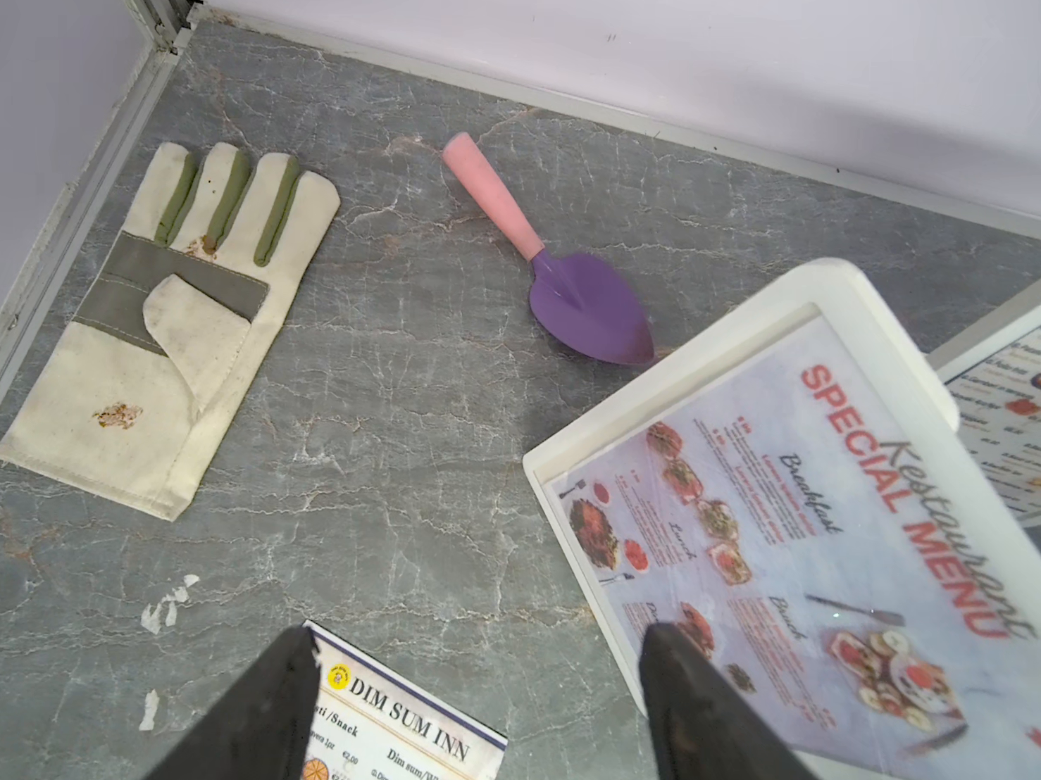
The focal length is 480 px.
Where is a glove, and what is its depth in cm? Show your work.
Position in the image: (127, 411)
Edges: (85, 490), (251, 169)
Size in the image = √((251 - 85)² + (490 - 169)²) = 361 px
Actual size ≈ 24.5 cm
Distance from the camera = focal length × actual size / size in the image = 480 × 24.5 / 361 = 32.6 cm
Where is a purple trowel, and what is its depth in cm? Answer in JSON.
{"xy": [583, 302], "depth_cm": 35.8}
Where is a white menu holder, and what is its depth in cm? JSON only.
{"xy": [827, 291], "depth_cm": 15.9}
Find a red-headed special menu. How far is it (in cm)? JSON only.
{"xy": [761, 522], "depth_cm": 19.7}
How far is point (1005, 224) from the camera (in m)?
0.414
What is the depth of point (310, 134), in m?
0.394
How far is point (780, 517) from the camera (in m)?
0.190
